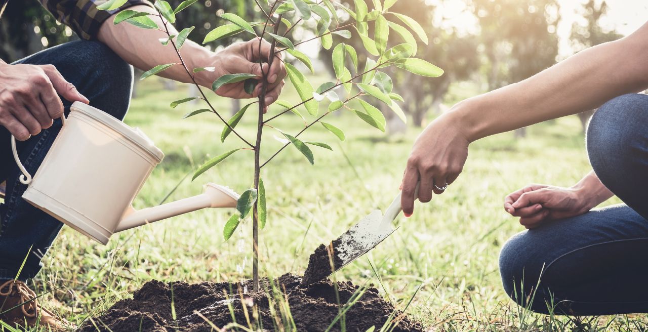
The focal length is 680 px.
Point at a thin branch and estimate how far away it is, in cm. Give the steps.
Position in the image: (198, 85)
Endpoints: (157, 9), (252, 147)
Apparent size = √((252 - 157)² + (147 - 9)²) = 168 px
Physical size ≈ 26.1 cm
Depth = focal length · physical size / apparent size = 680 · 26.1 / 168 = 105.6 cm
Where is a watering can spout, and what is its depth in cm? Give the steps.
Position in the image: (179, 207)
Endpoints: (115, 230), (238, 195)
Apparent size = √((238 - 115)² + (230 - 195)²) = 128 px
Physical size ≈ 20.7 cm
Depth = focal length · physical size / apparent size = 680 · 20.7 / 128 = 110.0 cm
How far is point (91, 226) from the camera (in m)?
1.065
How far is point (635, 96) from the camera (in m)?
1.071
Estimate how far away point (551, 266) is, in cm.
127.6
